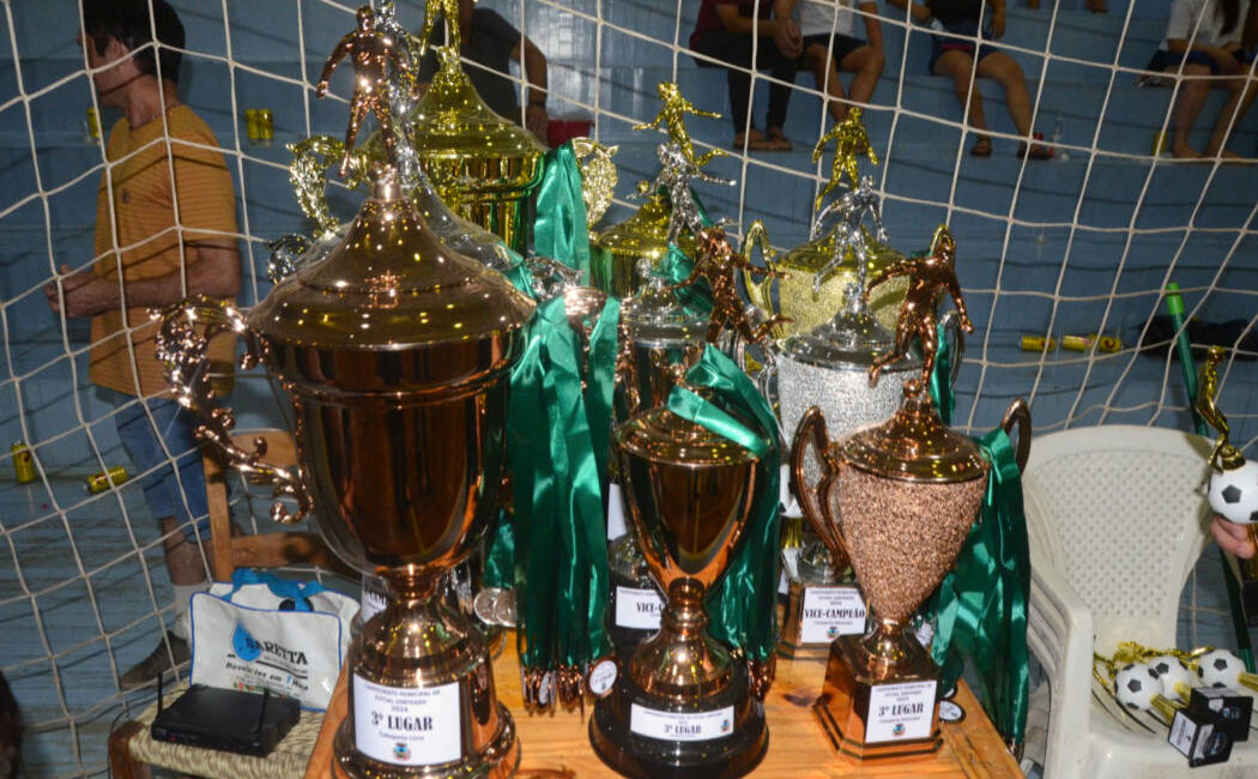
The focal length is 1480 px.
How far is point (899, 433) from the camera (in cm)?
132.3
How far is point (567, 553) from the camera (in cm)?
142.0
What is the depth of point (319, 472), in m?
1.253
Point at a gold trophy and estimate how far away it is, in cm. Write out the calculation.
Location: (894, 532)
Edge pixels: (871, 755), (938, 230)
Apparent span = sqrt((938 - 871)**2 + (755 - 230)**2) = 529 px
Actual span ~ 48.1 cm
Distance from the camera = focal length * actual span / apparent span = 1480 * 48.1 / 529 = 134.6 cm
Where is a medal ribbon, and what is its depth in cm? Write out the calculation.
Location: (560, 488)
Edge pixels: (557, 668), (562, 300)
Apparent span = sqrt((562 - 557)**2 + (668 - 300)**2) = 368 px
Actual span ~ 35.2 cm
Distance from the camera = focal length * actual span / apparent span = 1480 * 35.2 / 368 = 141.6 cm
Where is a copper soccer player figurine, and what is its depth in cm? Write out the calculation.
Location: (923, 301)
Edge pixels: (876, 382), (947, 225)
Apparent span = sqrt((947 - 876)**2 + (382 - 225)**2) = 172 px
Actual span ~ 15.6 cm
Distance from the camera = focal length * actual span / apparent span = 1480 * 15.6 / 172 = 134.2 cm
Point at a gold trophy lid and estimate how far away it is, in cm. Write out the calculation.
Location: (391, 288)
Edge pixels: (249, 313), (524, 296)
Apparent span = sqrt((524 - 249)**2 + (313 - 296)**2) = 276 px
Actual span ~ 22.8 cm
Distance from the camera = focal length * actual span / apparent span = 1480 * 22.8 / 276 = 122.3 cm
